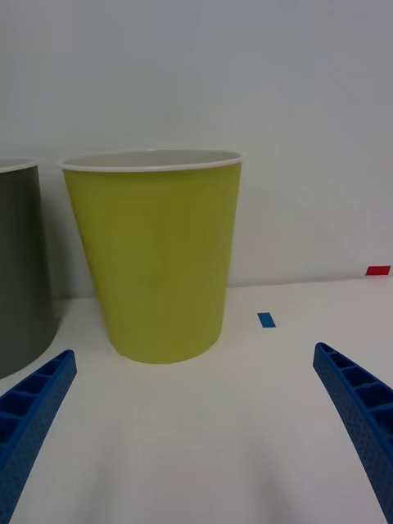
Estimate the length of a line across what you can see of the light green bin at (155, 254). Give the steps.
Actual span: about 27.6 cm
Edge pixels: (151, 150), (151, 363)
Apparent span = 363 - 150 = 213 px
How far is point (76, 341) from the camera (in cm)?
42.5
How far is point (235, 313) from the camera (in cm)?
47.7
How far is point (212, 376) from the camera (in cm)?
36.2
